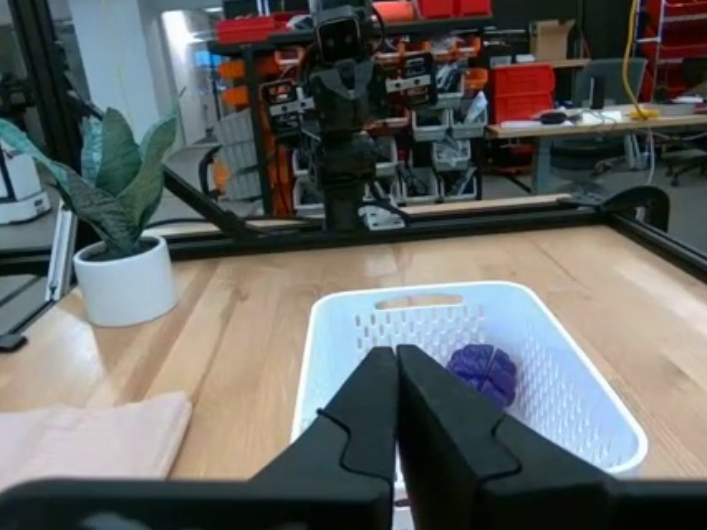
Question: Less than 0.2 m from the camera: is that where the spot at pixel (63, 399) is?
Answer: No.

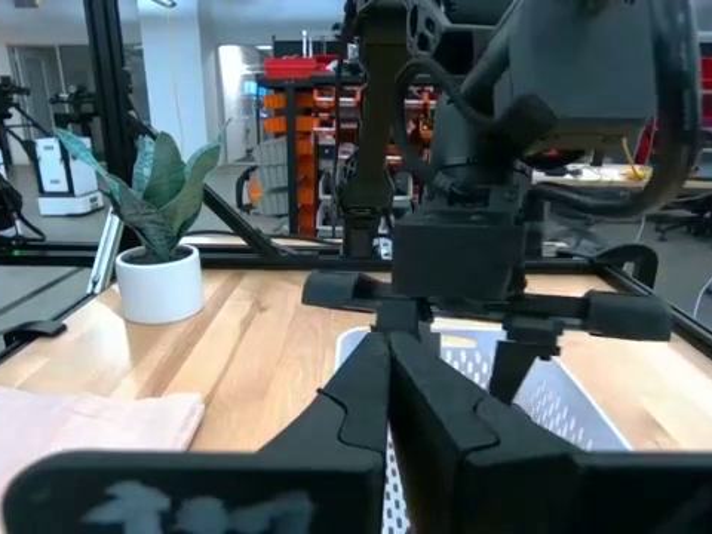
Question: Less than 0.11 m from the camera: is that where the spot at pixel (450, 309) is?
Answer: No.

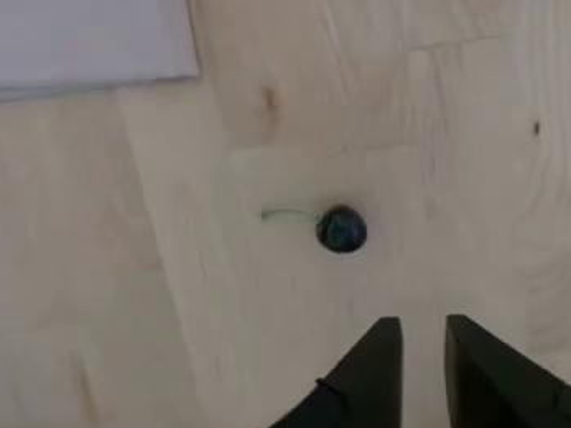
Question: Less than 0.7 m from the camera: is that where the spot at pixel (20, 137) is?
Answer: Yes.

